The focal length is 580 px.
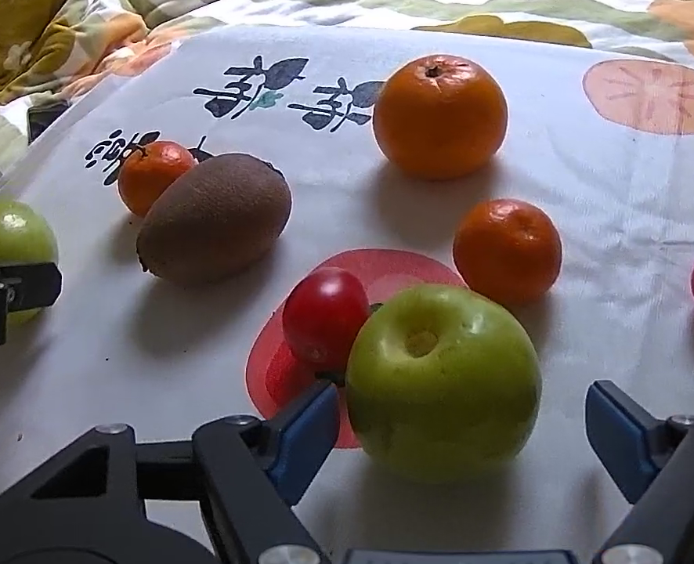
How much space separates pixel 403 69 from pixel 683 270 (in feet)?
0.472

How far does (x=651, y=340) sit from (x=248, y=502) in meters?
0.154

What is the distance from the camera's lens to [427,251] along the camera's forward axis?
0.738 feet

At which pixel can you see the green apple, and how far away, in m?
[443, 379], 0.119 m

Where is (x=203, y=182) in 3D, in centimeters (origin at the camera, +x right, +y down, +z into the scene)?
(-5.8, -3.8, 22.6)

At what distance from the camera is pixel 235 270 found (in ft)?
0.764

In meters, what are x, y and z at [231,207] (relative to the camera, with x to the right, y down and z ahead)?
(-0.045, -0.028, 0.220)

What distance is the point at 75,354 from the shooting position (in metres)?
0.226

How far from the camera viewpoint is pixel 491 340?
12.2 cm

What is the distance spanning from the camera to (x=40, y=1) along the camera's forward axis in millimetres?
867

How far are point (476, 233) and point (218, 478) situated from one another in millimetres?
133

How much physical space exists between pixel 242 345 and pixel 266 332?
1.0 centimetres

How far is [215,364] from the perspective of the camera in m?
0.209

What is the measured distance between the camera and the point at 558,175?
0.239 metres

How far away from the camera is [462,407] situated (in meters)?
0.118

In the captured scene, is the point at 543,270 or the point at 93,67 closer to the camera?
the point at 543,270

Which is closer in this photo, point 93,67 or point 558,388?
point 558,388

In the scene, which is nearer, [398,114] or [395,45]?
[398,114]
